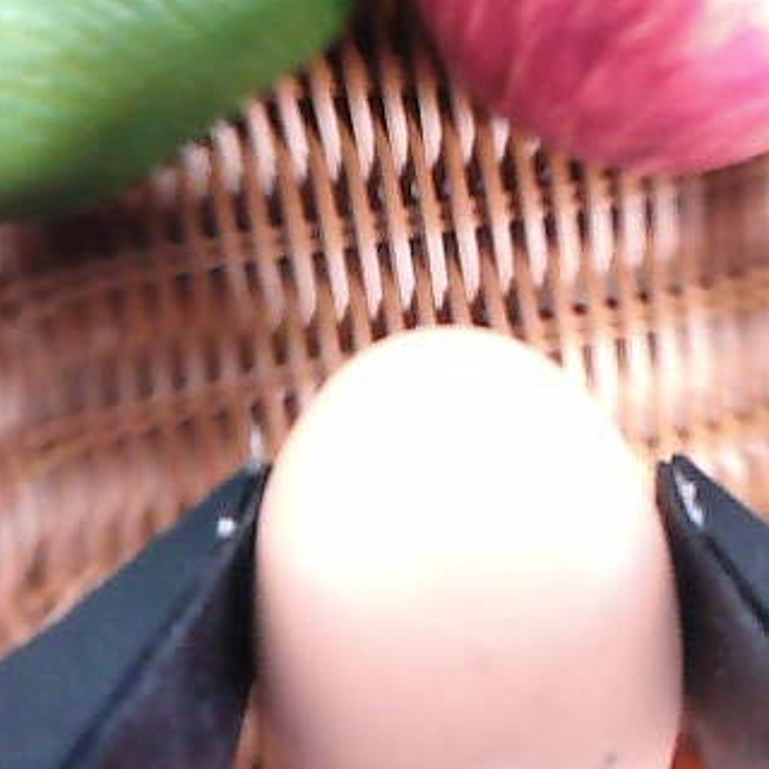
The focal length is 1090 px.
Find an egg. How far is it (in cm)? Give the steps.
Pixel: (469, 616)
Opposite edges: (258, 569), (669, 569)
Apparent size = 669 - 258 = 411 px
True size ≈ 4.0 cm
Depth = focal length * true size / apparent size = 1090 * 4.0 / 411 = 10.6 cm
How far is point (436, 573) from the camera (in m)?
0.099
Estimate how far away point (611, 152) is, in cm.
13.8
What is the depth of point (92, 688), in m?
0.080
